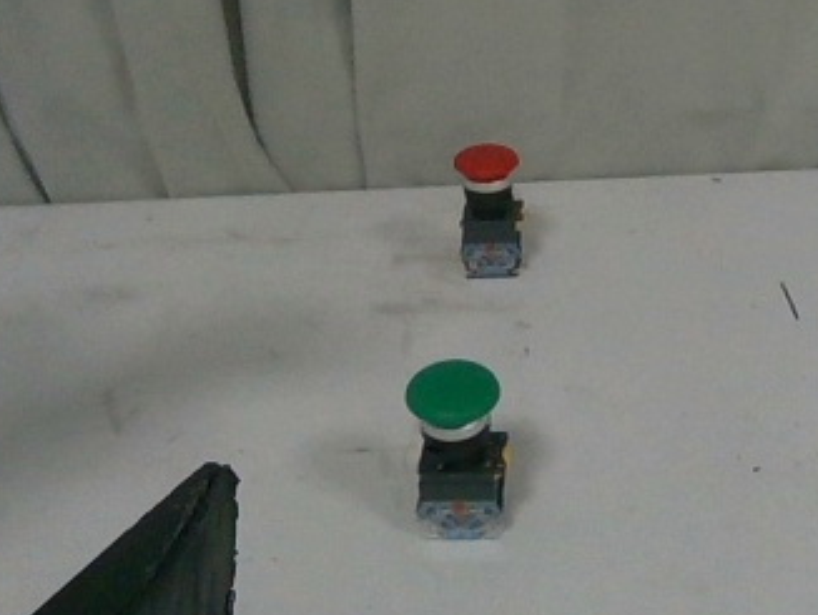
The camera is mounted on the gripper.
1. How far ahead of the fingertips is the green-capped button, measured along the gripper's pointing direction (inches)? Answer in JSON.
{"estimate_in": 9.4}
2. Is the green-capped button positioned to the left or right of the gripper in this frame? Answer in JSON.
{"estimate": "left"}
